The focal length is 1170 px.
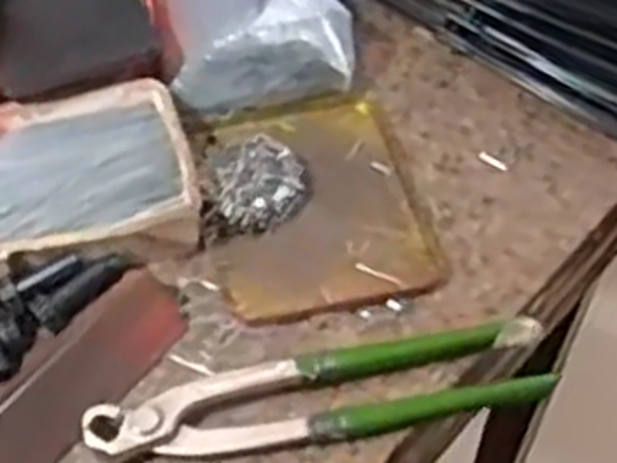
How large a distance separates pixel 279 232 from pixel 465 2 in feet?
0.542

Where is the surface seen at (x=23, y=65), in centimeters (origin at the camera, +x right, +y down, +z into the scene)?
(-13.3, -7.8, 53.9)

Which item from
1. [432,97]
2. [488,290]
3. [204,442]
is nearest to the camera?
[204,442]

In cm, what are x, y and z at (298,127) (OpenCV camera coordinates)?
(-0.5, -5.3, 59.9)

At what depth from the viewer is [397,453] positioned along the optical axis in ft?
1.659

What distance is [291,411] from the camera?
19.99 inches

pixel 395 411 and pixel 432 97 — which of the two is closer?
pixel 395 411

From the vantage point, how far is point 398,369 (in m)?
0.518

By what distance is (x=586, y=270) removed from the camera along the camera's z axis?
0.580 m

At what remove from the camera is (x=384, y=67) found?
2.047 feet

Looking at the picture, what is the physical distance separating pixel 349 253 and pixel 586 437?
3.250ft

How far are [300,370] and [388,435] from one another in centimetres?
4.6

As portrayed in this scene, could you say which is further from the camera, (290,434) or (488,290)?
(488,290)

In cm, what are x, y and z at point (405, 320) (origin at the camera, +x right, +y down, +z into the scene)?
(4.4, 4.0, 53.8)

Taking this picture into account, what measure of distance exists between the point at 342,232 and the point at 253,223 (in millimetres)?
44

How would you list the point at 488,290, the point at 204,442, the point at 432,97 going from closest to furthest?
the point at 204,442 → the point at 488,290 → the point at 432,97

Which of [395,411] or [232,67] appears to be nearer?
[395,411]

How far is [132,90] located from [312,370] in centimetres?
16.8

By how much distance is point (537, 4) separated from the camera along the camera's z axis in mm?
600

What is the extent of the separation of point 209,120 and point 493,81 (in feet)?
0.496

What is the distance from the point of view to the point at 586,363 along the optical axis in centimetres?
143.1

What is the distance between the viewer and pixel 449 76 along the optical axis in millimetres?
625

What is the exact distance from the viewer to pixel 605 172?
592mm
